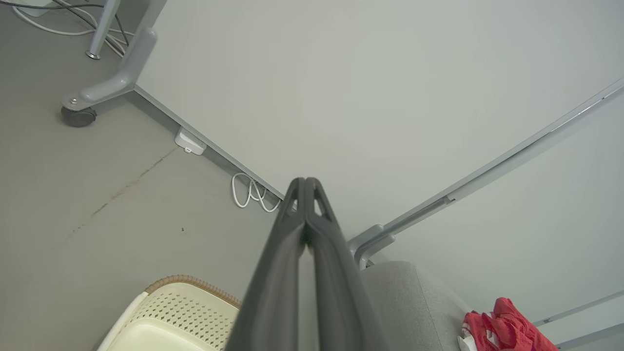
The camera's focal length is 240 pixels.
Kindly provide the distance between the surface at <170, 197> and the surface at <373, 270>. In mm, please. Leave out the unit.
612

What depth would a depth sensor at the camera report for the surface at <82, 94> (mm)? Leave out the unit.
538

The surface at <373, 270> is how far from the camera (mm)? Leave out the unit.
710

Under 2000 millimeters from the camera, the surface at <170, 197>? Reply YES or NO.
YES

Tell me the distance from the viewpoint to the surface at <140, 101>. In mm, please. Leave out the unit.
752

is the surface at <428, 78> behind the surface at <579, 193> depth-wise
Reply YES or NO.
NO

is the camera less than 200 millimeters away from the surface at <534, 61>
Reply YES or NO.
NO

